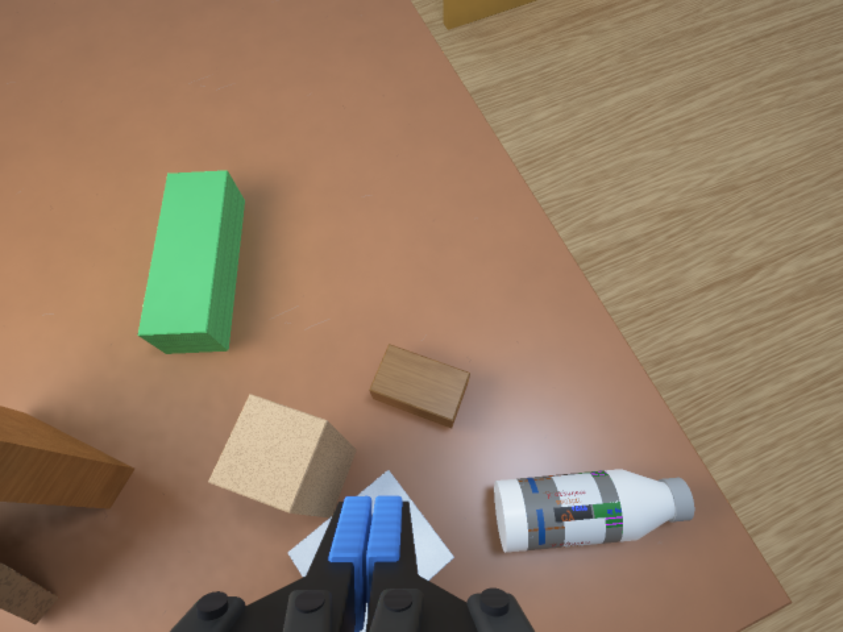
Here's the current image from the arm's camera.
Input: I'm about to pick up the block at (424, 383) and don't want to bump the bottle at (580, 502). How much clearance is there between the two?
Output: 5 centimetres
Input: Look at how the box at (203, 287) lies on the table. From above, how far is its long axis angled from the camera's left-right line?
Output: 88 degrees
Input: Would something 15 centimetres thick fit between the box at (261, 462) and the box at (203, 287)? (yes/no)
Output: no
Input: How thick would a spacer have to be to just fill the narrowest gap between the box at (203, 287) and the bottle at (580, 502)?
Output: 25 centimetres
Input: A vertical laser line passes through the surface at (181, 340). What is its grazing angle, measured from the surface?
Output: 0 degrees
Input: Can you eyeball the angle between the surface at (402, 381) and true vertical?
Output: 90 degrees
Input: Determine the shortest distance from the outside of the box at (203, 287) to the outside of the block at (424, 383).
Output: 14 centimetres
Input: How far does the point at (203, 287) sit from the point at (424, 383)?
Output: 20 centimetres
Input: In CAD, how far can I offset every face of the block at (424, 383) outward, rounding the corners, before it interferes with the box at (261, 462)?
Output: 4 centimetres
